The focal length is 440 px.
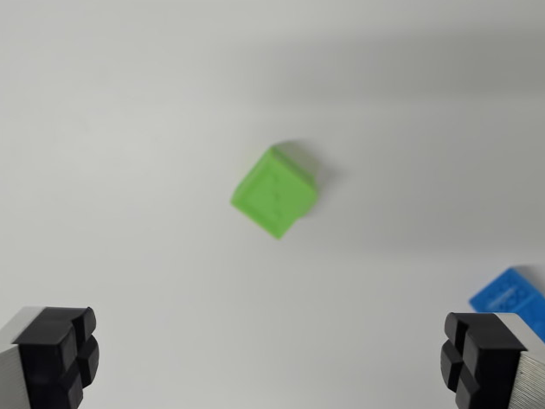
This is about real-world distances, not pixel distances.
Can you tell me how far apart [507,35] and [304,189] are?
218mm

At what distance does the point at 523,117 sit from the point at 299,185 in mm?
212

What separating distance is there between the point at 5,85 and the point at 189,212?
0.197 meters

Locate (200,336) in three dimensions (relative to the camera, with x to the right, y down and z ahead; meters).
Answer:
(-0.076, 0.139, 0.464)

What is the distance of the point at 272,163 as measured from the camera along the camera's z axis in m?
0.362

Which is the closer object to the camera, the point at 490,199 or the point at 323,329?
the point at 490,199

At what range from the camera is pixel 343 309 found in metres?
0.449

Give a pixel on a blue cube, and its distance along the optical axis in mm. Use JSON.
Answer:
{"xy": [515, 296], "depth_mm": 396}

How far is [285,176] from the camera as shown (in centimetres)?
36.4

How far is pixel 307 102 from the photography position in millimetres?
395

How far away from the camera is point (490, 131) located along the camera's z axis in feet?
1.296

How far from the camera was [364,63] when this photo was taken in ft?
1.259

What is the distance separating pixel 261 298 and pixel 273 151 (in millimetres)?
157

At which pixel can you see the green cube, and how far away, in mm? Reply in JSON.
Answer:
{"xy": [277, 192], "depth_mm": 368}

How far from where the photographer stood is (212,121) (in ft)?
1.322

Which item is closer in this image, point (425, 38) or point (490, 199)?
point (425, 38)

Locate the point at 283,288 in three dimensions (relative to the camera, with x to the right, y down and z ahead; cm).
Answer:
(1.1, 8.5, 44.5)

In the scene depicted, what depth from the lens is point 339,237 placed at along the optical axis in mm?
428

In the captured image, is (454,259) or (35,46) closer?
(35,46)
